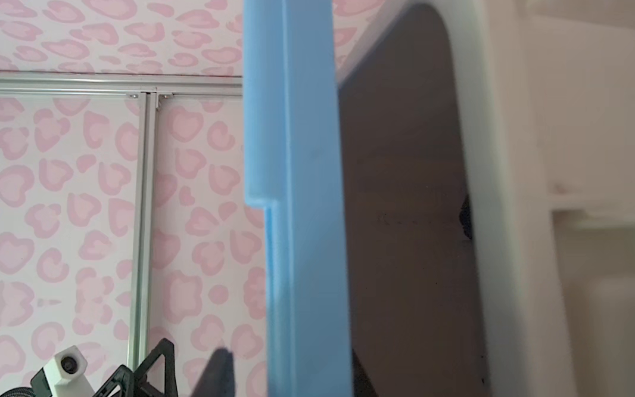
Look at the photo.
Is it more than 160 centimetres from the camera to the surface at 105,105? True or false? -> False
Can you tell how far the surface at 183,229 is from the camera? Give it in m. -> I'd say 0.764 metres.
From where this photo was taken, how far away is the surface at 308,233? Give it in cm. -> About 7.2 centimetres.
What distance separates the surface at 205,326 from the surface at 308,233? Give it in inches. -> Looks like 29.7 inches.
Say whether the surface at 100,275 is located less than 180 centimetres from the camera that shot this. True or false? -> True
